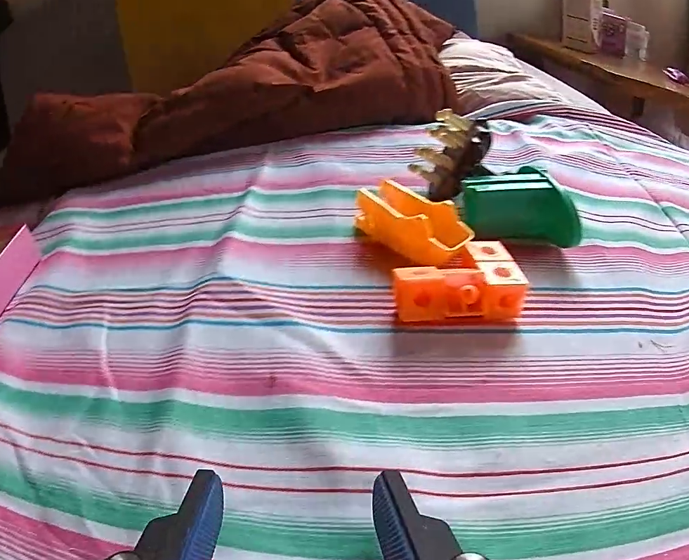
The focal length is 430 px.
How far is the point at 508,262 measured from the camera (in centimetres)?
19.6

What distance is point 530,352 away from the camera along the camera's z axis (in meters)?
0.178

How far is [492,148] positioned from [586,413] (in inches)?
10.27

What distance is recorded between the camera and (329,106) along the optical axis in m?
0.378

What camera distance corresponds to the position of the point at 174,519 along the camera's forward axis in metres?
0.083

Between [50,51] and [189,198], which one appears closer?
[189,198]

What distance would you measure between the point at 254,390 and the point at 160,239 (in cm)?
15.4

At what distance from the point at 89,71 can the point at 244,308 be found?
3.038 ft

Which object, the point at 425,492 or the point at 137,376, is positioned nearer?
the point at 425,492

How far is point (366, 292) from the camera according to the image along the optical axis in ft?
0.700

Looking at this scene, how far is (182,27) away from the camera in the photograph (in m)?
0.756

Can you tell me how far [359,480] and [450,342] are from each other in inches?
3.07

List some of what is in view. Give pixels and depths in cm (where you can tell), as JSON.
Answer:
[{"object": "orange cube block", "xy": [461, 290], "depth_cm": 18.2}, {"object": "brown quilt", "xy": [293, 79], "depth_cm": 38.1}, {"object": "spiky brown clip", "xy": [451, 157], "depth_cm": 25.4}, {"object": "wooden shelf", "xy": [630, 79]}, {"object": "orange scoop", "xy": [412, 223], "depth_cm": 21.9}]

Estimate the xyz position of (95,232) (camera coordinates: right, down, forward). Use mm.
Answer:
(-185, -43, 288)

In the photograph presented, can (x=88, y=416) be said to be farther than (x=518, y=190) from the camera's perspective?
No

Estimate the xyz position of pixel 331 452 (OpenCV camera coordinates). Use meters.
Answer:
(-0.004, 0.060, 0.141)

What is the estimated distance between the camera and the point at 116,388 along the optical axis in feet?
0.563

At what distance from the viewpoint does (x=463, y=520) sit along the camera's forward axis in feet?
0.391
